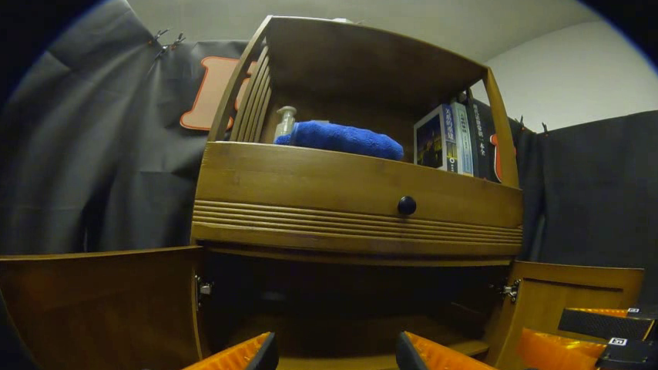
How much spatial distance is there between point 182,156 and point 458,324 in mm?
861

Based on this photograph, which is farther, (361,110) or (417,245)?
(361,110)

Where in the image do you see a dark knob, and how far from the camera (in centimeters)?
[407,206], 29.8 centimeters

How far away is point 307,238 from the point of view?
0.282 m

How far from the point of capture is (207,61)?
0.712 m

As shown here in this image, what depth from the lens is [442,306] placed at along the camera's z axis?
1.602 ft

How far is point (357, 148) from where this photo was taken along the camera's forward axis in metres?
0.348

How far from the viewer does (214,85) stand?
70.5cm

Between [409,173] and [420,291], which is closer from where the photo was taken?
[409,173]

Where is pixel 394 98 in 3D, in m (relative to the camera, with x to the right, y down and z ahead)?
(0.195, -0.311, 0.706)

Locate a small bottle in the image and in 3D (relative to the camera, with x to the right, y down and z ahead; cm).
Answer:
(285, 121), at (-10.3, -17.3, 56.3)

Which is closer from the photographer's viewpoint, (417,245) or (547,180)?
(417,245)

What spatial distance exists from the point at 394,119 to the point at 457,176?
455 millimetres

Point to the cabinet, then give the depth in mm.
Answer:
[355, 197], 304 mm

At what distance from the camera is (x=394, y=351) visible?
0.326 m

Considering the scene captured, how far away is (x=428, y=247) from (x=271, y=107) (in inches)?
25.23

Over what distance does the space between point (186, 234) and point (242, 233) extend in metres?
0.418

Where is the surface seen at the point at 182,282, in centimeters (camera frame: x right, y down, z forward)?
(-16.3, 11.3, 21.6)

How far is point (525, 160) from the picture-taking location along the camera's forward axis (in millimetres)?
912

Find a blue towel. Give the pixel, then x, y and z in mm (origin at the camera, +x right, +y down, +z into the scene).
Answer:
(340,139), at (15, -75, 348)

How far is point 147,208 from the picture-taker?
20.72 inches
